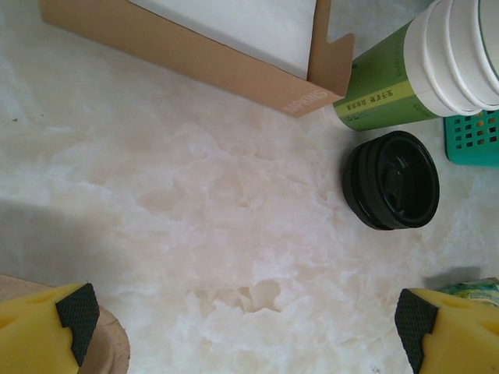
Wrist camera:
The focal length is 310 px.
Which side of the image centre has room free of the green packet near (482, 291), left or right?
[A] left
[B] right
A
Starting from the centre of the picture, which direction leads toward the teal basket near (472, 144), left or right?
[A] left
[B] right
B
